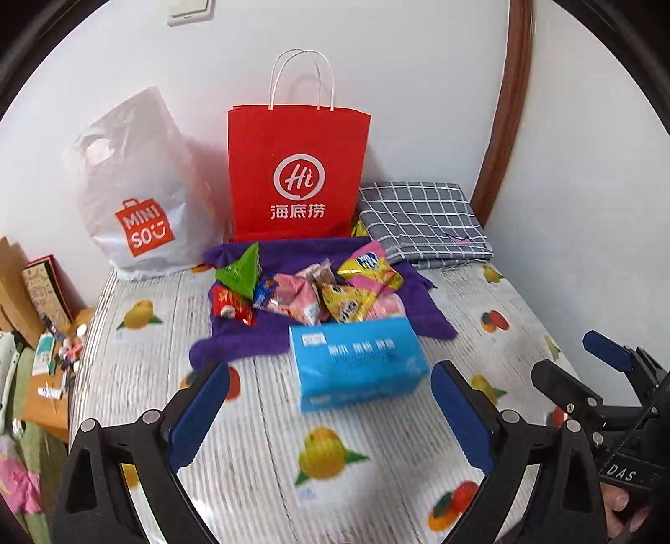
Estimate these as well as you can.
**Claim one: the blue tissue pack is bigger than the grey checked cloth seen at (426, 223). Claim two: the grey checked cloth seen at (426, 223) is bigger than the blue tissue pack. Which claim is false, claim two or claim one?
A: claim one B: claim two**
A

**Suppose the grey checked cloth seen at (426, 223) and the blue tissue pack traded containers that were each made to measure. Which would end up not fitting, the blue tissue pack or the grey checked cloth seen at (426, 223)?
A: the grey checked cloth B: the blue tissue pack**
A

